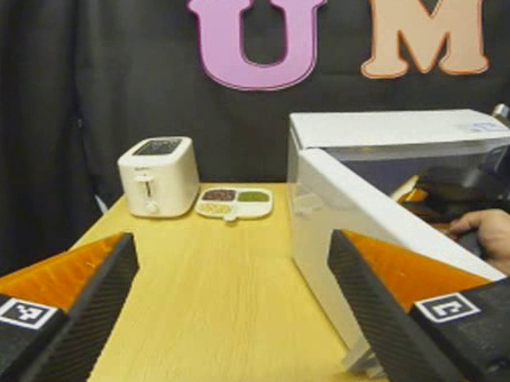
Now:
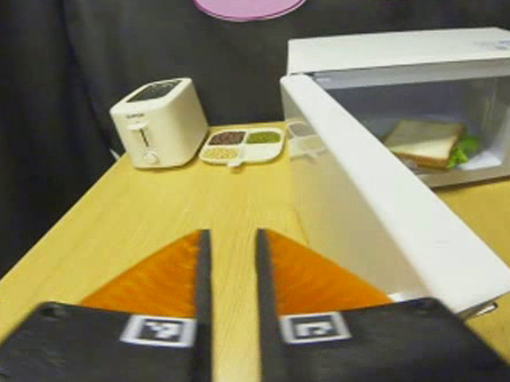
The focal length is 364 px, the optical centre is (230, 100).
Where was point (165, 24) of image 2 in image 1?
[171, 84]
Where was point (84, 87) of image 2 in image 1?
[81, 135]
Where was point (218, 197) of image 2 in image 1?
[217, 246]
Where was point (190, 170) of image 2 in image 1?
[186, 221]
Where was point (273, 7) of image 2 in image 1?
[276, 80]
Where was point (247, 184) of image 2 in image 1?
[242, 237]
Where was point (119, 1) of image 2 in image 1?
[134, 55]
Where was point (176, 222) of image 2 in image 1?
[180, 267]
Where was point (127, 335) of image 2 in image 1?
on the gripper
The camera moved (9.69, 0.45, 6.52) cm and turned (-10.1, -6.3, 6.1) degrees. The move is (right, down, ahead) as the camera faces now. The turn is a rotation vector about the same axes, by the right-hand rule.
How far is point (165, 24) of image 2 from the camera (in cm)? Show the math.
In image 1: (171, 84)
Lens distortion: too large to triangulate
Depth by eye ≈ 79.8 cm
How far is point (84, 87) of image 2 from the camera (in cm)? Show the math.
In image 1: (81, 135)
Lens distortion: too large to triangulate
Depth by eye ≈ 91.8 cm
